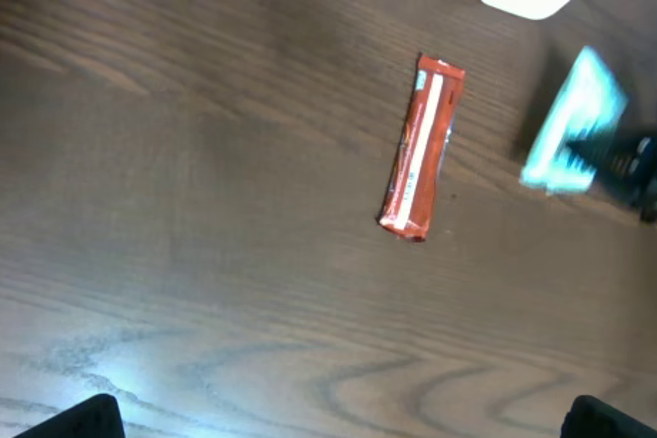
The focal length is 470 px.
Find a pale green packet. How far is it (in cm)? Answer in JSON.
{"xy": [590, 102], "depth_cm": 43.7}
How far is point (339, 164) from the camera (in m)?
0.425
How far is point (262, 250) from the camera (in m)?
0.405
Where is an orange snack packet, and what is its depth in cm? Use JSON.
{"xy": [403, 216], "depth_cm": 44.1}
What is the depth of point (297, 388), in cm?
41.6
